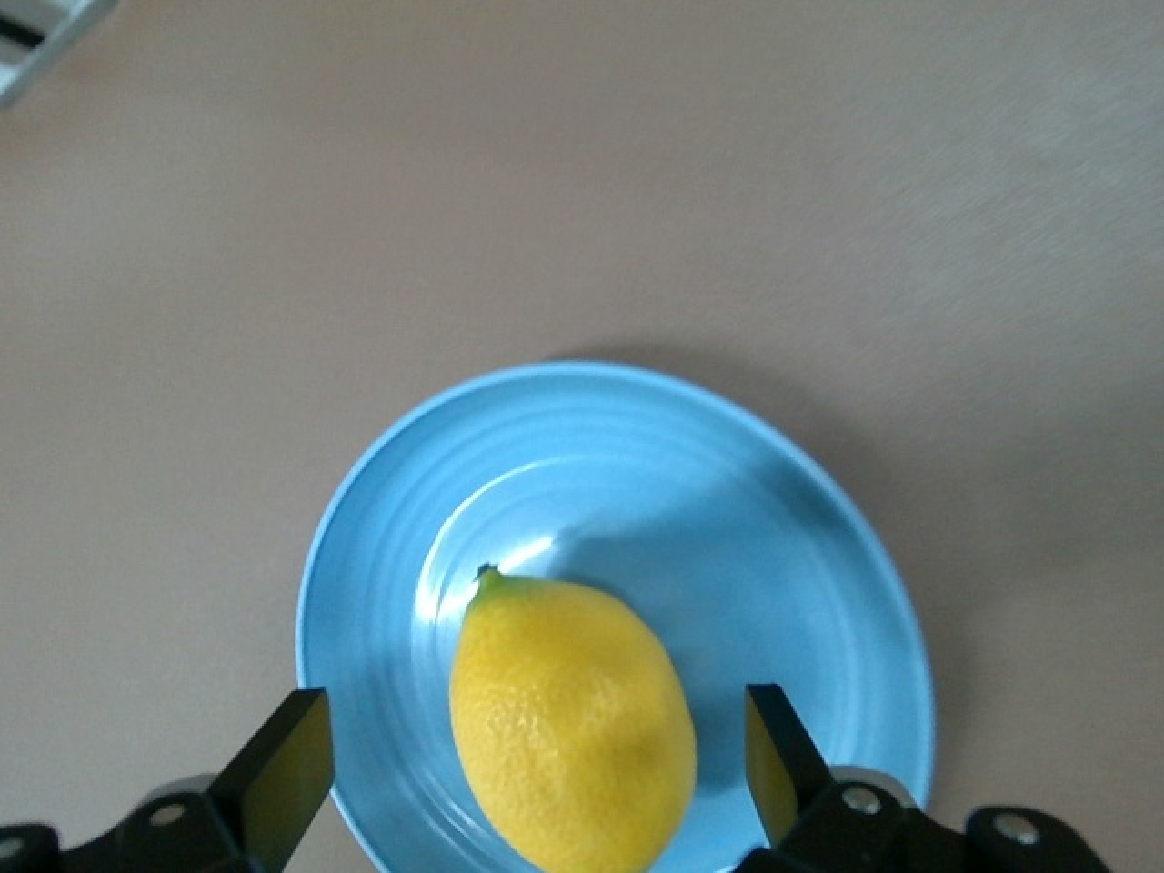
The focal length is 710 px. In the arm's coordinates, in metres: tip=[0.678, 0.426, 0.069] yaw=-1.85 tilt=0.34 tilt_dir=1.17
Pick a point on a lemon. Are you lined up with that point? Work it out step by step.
Lemon: at (573, 719)
Where the gripper would land: (547, 687)
Gap right in the image: about 0.007 m
Gap up in the image: about -0.007 m
Image right, in the arm's axes = (cos(yaw), sin(yaw)) = (cos(-1.85), sin(-1.85)) = (-0.276, -0.961)
Image up, in the arm's axes = (-sin(yaw), cos(yaw)) = (0.961, -0.276)
Move = gap right * image right + gap up * image up = 0.007 * (-0.276, -0.961) + (-0.007) * (0.961, -0.276) = (-0.009, -0.005) m
New position = tip + move = (0.678, 0.426) + (-0.009, -0.005) = (0.669, 0.421) m
Distance to move = sqrt((-0.009)^2 + (-0.005)^2) = 0.010 m
Lined up (within 0.02 m)? 0.010 < 0.02, so yes
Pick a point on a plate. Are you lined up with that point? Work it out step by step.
Plate: at (782, 548)
Where the gripper would land: (547, 687)
Gap right in the image: about 0.052 m
Gap up in the image: about 0.025 m
Image right, in the arm's axes = (cos(yaw), sin(yaw)) = (cos(-1.85), sin(-1.85)) = (-0.276, -0.961)
Image up, in the arm's axes = (-sin(yaw), cos(yaw)) = (0.961, -0.276)
Move = gap right * image right + gap up * image up = 0.052 * (-0.276, -0.961) + 0.025 * (0.961, -0.276) = (0.010, -0.057) m
New position = tip + move = (0.678, 0.426) + (0.010, -0.057) = (0.688, 0.369) m
Distance to move = sqrt(0.010^2 + (-0.057)^2) = 0.058 m
Lined up (within 0.02 m)? 0.058 >= 0.02, so no
